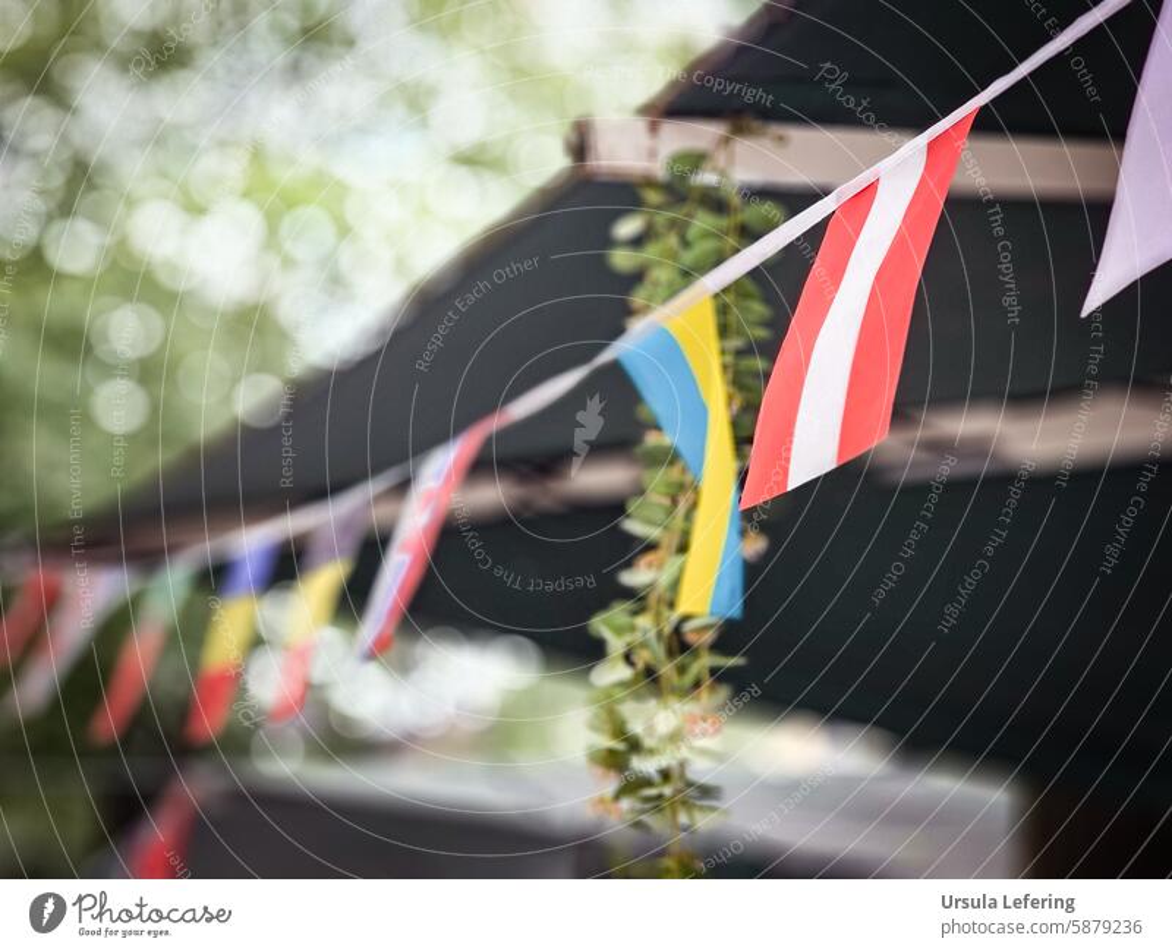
What's the distance between the red and white flag at (853, 324) and the wooden beam at (846, 156) (cm)? Roughly is fine.
28

Work out how far the yellow and blue flag at (701, 447) is from the camera's viewpoint. I need it in cm. Roughly is fine.
127

Compare the depth of the red and white flag at (853, 324) and the wooden beam at (846, 156). Which is farther?
wooden beam

How long does the yellow and blue flag at (701, 447) measure from end to end (cm)? Roughly is fine.
21

